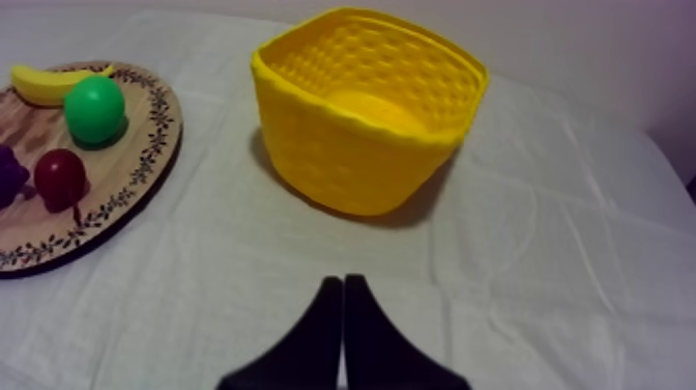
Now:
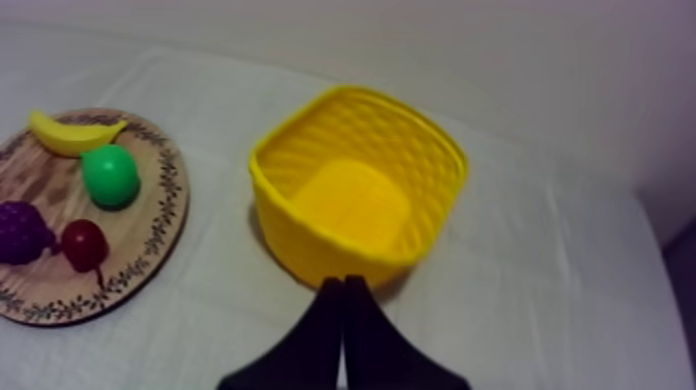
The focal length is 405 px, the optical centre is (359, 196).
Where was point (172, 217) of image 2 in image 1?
[163, 146]
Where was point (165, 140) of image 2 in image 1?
[156, 81]
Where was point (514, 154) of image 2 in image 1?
[524, 93]
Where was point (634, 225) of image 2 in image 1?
[654, 162]
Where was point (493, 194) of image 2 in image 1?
[511, 126]
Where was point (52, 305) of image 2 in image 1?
[19, 249]
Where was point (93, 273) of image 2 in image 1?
[70, 211]
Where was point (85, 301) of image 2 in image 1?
[58, 240]
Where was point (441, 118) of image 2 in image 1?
hidden
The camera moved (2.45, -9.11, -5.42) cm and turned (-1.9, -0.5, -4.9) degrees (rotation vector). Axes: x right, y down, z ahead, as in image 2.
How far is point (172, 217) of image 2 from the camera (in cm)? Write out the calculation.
Same point in image 1: (163, 146)
Lens distortion: too large to triangulate
Estimated depth ≈ 38.2 cm
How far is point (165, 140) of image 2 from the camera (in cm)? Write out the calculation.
Same point in image 1: (156, 81)
Lens distortion: too large to triangulate
Estimated depth ≈ 44.2 cm
